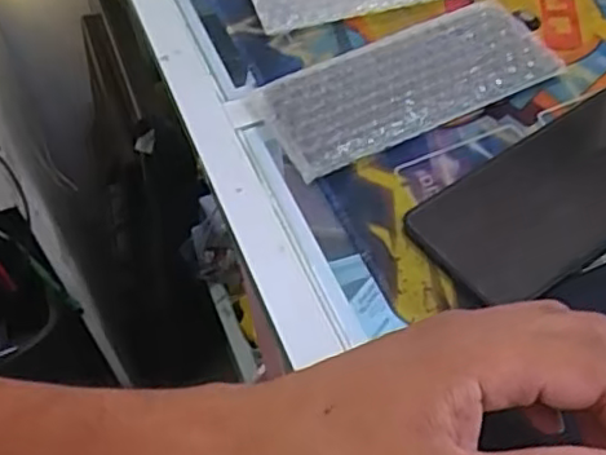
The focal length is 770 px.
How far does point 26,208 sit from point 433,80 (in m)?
0.71

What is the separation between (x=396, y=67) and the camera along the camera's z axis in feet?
1.48

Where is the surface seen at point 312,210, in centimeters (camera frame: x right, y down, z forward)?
(0.5, -1.0, 41.4)

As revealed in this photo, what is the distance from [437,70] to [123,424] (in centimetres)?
27.5

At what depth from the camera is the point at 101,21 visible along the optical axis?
4.333ft

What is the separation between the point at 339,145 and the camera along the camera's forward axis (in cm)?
42.4

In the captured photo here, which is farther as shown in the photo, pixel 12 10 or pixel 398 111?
pixel 12 10

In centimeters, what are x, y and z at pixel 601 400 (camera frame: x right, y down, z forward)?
(9.1, 5.2, 23.3)

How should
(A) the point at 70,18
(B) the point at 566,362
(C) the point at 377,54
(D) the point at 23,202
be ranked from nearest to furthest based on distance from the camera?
(B) the point at 566,362, (C) the point at 377,54, (D) the point at 23,202, (A) the point at 70,18

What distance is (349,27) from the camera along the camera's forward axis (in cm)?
49.8

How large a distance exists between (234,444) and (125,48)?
1.17 metres

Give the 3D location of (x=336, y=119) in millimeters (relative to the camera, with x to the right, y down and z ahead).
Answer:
(19, -61, 434)

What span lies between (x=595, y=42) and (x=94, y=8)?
1040 mm

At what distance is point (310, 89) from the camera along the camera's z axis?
0.45 meters

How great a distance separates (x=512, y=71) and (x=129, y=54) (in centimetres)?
100.8

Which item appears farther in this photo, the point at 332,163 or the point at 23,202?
the point at 23,202

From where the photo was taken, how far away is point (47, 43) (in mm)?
1386

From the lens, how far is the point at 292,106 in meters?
0.45

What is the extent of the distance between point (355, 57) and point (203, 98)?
0.10 metres

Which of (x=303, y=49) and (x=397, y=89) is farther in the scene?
(x=303, y=49)

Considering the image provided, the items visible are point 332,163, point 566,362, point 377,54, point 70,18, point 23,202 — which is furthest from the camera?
point 70,18

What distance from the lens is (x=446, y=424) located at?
0.767ft

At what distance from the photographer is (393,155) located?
0.42 m
